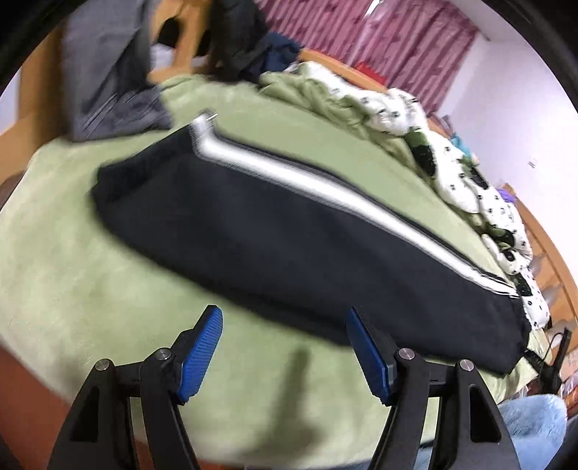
Q1. nearer the camera? the point at column 276, row 165 or the point at column 400, row 378
A1. The point at column 400, row 378

Q2. Range to the point at column 279, row 399?
A2. ~102mm

Q3. Is the distance from the camera to the point at column 222, row 260 smaller than the distance from the camera to the point at column 157, row 78?
A3. Yes

Q4. From the camera, how far is the point at column 151, row 211?
A4. ~150mm

Q5. What distance is the point at column 125, row 192 from the camera at?
A5. ~145mm

Q6. Let me check the distance from the point at column 400, row 378 to the point at column 276, row 165.
A6. ~266mm

